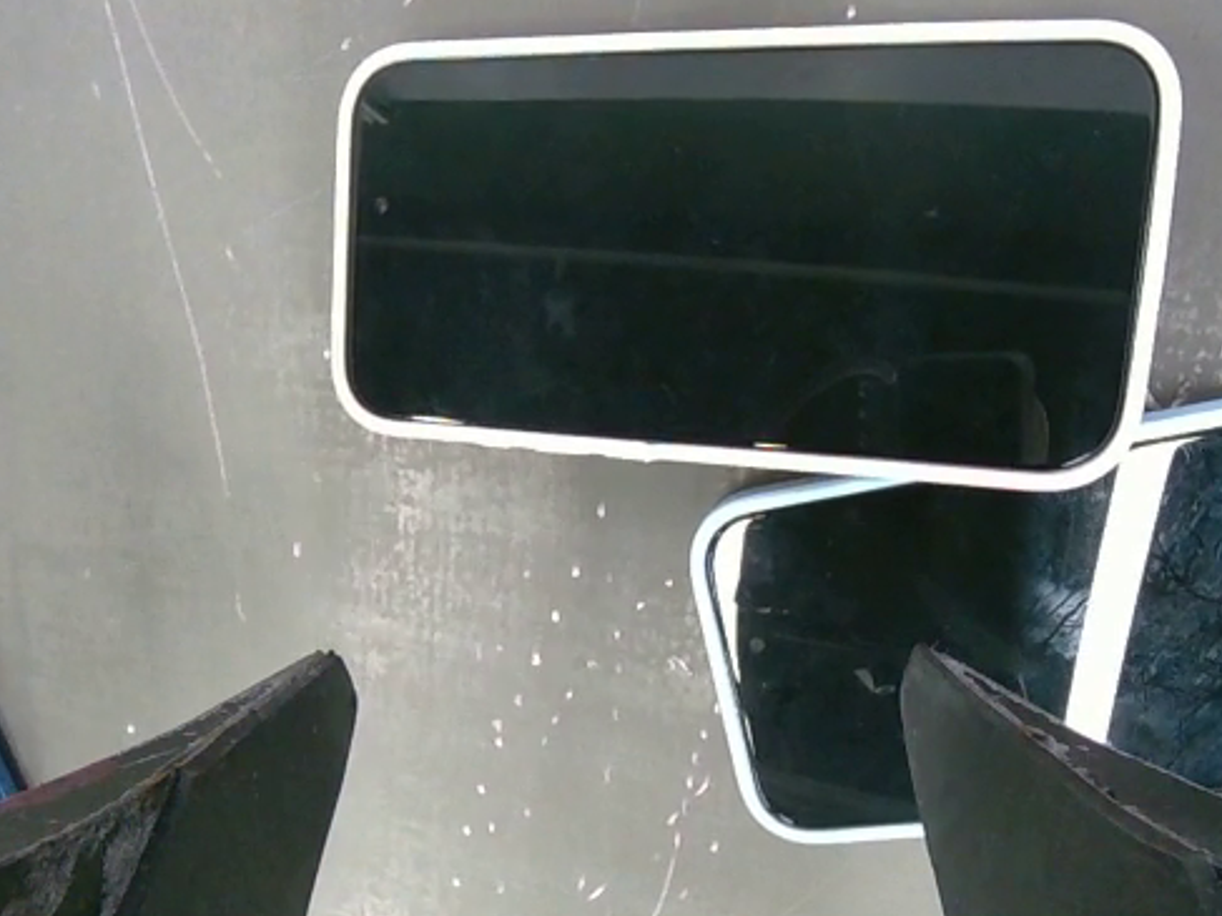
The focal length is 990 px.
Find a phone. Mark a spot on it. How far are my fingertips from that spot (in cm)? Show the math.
Where the fingertips would meet: pixel (627, 674), depth ~ 14.9 cm
Phone: pixel (844, 249), depth ~ 16.9 cm
Ahead = object depth - fingertip depth = 16.9 - 14.9 = 2.0 cm
Right of the fingertips ~ 3.7 cm
Down from the fingertips ~ -7.0 cm
Distance = sqrt(ahead**2 + right**2 + down**2) = sqrt(2.0**2 + 3.7**2 + (-7.0)**2) = 8.2 cm
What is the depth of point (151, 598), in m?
0.249
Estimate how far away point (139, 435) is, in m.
0.238
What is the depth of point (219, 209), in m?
0.217
